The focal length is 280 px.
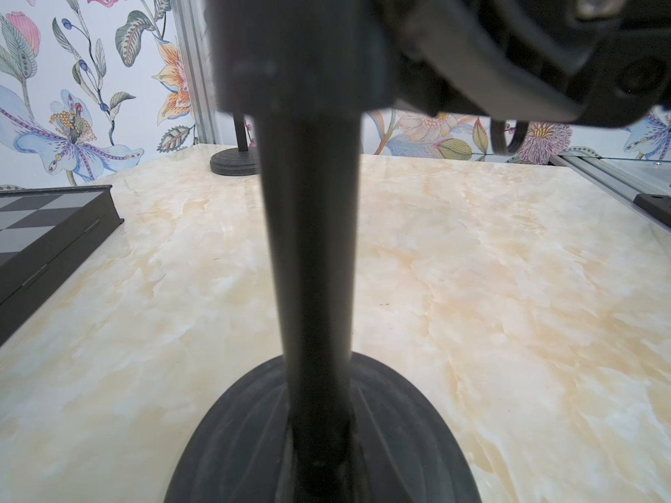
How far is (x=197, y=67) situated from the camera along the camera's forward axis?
0.598m

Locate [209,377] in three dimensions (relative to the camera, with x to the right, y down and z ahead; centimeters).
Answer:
(-6.9, 6.4, 15.2)

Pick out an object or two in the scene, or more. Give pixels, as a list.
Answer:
- pole [311, 261]

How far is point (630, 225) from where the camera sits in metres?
0.306

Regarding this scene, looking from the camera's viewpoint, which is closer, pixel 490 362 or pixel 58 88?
pixel 490 362

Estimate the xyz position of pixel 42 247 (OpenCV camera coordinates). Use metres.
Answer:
(-0.214, -0.002, 0.196)

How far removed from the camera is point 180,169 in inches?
18.01

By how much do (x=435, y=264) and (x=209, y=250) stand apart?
0.201m

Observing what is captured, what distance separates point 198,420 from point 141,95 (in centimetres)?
59.2

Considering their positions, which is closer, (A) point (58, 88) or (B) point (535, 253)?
(B) point (535, 253)

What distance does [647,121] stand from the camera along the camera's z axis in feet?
1.598

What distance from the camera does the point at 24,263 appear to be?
181 mm

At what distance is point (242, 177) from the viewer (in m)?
0.422

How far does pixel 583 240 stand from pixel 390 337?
0.235 metres

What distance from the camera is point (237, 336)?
0.175 meters

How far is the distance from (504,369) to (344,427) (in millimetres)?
130

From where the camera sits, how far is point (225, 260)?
0.242 m

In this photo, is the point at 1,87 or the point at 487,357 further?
the point at 1,87
